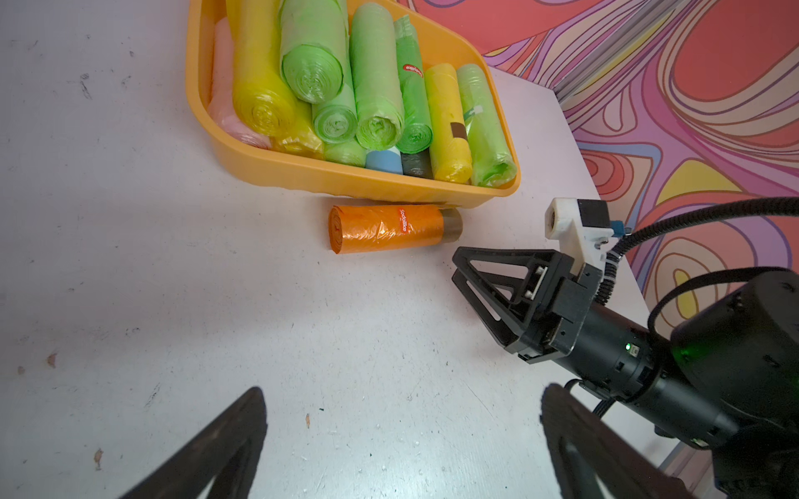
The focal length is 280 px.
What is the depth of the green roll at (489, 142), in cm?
34.5
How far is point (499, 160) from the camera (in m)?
0.311
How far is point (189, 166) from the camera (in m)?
0.244
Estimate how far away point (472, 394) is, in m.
0.303
